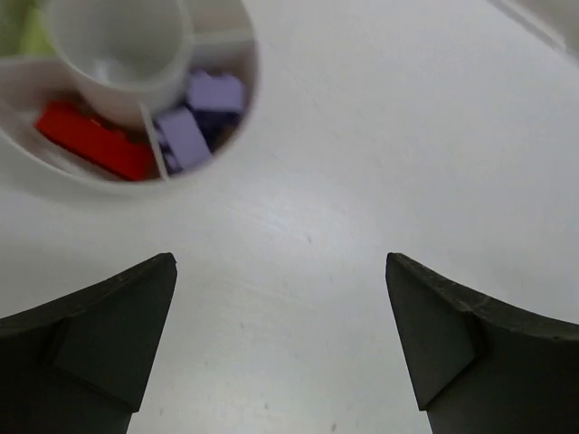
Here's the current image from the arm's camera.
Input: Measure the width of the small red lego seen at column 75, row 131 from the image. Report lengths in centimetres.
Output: Approx. 2.1 centimetres.
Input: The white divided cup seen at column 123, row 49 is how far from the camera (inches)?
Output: Approx. 9.2 inches.
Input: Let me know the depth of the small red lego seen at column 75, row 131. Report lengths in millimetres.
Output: Approx. 204 millimetres.
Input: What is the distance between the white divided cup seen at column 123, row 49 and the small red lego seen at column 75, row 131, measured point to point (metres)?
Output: Approx. 0.070 metres.
